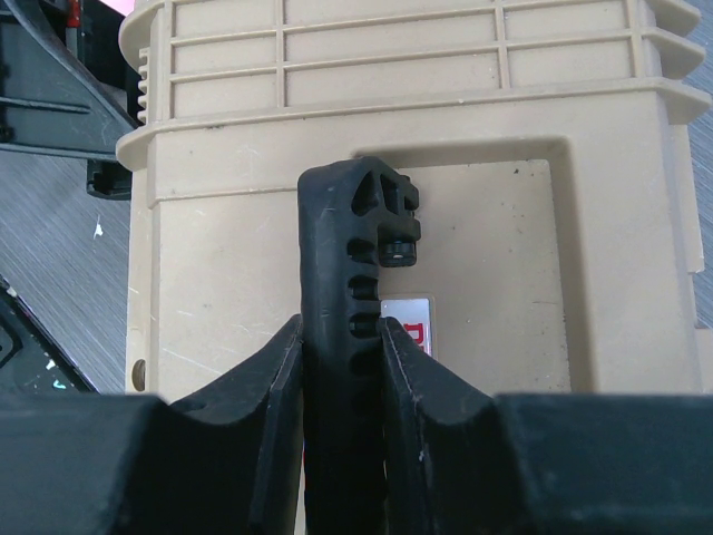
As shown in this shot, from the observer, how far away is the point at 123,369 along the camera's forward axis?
39.1 centimetres

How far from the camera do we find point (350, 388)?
0.373 feet

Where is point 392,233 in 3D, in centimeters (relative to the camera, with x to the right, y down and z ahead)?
(1.4, -1.3, 14.7)

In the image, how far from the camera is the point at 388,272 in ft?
0.560

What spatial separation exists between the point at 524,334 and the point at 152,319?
0.483 feet

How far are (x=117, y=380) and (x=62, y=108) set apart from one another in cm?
26.2

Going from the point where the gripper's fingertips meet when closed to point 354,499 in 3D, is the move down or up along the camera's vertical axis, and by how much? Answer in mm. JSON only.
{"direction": "down", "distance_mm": 40}

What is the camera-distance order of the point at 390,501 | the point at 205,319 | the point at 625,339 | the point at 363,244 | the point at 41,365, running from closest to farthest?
the point at 390,501 → the point at 363,244 → the point at 625,339 → the point at 205,319 → the point at 41,365

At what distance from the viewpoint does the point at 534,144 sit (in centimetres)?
16.5

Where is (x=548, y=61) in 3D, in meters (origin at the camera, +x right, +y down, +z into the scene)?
(0.077, -0.081, 0.167)

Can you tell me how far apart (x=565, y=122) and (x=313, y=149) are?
95 millimetres

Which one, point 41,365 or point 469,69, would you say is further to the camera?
point 41,365

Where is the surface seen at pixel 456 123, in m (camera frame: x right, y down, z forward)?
(0.040, -0.056, 0.165)

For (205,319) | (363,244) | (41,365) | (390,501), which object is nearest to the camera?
(390,501)

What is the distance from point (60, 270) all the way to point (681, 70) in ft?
1.567

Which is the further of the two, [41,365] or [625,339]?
[41,365]

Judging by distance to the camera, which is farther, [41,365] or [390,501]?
[41,365]

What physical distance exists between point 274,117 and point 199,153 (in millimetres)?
34

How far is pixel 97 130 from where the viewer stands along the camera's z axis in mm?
212

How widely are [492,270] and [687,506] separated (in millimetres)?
146

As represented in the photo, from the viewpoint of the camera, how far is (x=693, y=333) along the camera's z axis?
14.9 centimetres

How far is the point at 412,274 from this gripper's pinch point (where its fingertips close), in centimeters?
3.8

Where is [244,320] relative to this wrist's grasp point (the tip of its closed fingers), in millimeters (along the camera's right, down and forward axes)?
(-39, 1, 20)

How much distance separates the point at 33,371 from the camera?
39.9cm

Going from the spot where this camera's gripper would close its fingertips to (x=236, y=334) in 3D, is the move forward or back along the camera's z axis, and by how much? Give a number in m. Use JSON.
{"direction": "forward", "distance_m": 0.021}

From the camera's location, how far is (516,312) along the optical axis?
0.552ft

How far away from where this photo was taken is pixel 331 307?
117 mm
